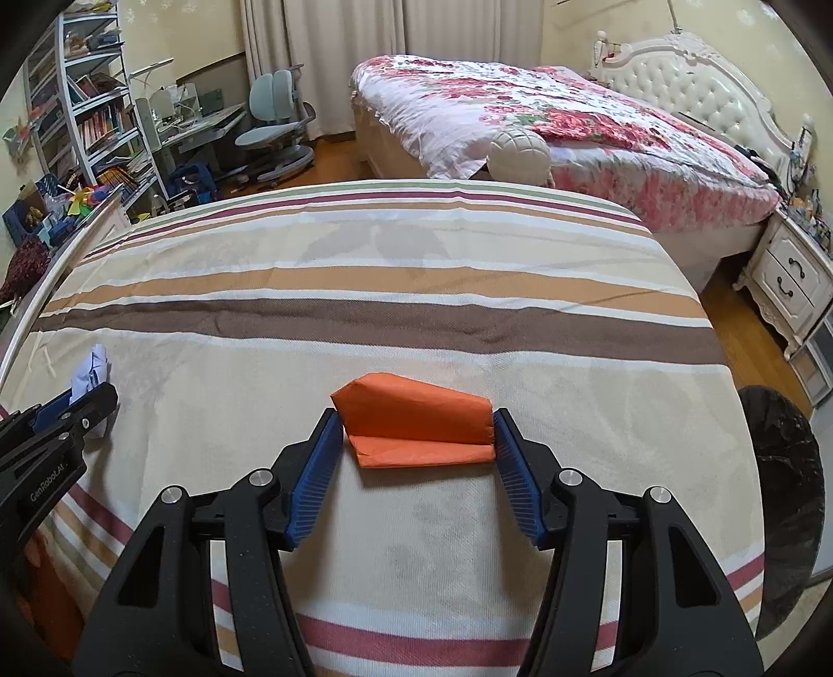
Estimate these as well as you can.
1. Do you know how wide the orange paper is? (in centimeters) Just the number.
3.2
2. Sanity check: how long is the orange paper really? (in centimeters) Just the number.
5.5
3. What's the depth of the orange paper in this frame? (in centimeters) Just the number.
11.2
